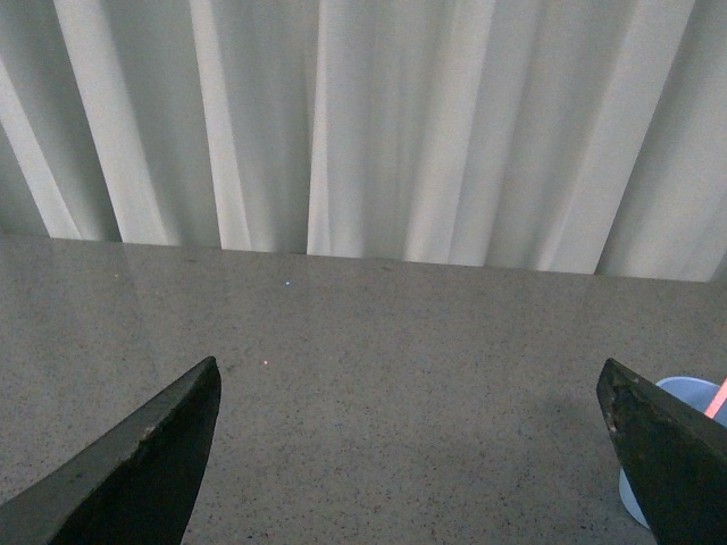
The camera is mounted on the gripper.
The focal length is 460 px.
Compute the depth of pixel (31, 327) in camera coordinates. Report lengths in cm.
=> Looks like 52.2 centimetres.
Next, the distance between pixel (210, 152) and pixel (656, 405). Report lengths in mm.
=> About 603 millimetres.
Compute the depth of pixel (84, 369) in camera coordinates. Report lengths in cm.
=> Maybe 46.6 centimetres.
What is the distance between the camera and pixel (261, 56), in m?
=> That's 0.547 metres.
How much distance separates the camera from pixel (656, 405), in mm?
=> Depth: 81 millimetres.
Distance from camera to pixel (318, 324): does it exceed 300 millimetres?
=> Yes.
